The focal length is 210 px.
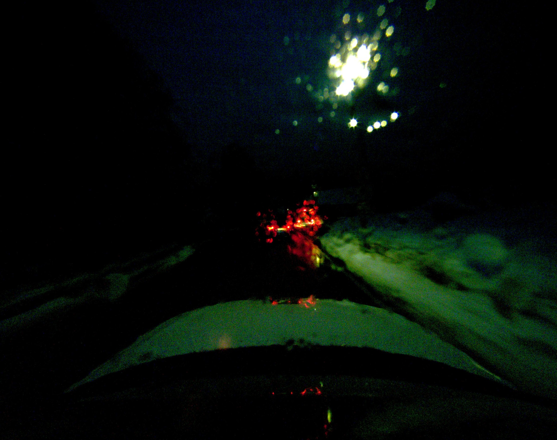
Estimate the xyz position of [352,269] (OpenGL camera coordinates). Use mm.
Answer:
(2027, -1460, -6060)

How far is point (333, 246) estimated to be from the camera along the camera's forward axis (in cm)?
974

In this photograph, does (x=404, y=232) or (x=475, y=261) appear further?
(x=404, y=232)

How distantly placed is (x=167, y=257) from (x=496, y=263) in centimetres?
1162

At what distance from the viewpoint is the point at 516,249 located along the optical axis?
5.90m

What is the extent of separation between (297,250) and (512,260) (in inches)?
280

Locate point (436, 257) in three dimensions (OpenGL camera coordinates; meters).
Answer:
(4.03, -0.99, -5.43)

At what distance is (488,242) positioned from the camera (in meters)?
7.24

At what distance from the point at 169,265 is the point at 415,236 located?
11091 mm

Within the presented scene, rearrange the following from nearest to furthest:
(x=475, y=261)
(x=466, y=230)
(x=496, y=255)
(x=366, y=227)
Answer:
1. (x=475, y=261)
2. (x=496, y=255)
3. (x=466, y=230)
4. (x=366, y=227)

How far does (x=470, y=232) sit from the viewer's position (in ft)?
30.1

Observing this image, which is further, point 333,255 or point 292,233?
point 292,233

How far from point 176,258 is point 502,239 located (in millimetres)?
13179

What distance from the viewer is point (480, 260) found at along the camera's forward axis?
205 inches

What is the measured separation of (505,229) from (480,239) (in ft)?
7.65

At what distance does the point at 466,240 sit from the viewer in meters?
7.89

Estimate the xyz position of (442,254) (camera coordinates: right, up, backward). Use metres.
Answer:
(4.42, -0.96, -5.74)

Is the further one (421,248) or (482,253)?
(421,248)

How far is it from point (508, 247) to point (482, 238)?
1.99 meters

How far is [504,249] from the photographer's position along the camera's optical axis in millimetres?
6045

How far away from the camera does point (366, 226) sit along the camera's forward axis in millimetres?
16799

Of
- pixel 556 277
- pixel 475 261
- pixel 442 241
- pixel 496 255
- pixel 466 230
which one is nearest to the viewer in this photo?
pixel 556 277

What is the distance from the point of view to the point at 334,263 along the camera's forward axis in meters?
7.00
